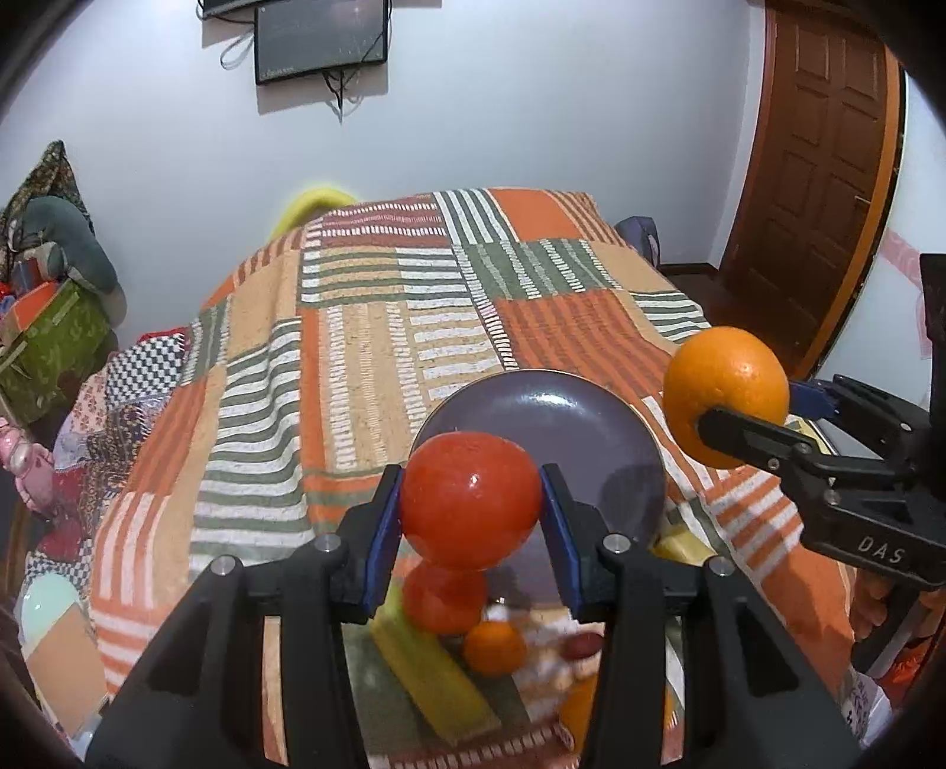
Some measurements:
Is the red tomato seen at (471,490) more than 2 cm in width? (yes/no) Yes
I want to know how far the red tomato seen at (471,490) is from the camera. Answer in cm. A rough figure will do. I'd estimate 9 cm.
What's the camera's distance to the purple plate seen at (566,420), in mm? About 295 mm from the camera.
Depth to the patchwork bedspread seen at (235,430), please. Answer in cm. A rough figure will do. I'd estimate 30 cm.
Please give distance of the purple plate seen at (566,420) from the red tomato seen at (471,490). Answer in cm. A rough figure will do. It comes to 22 cm.
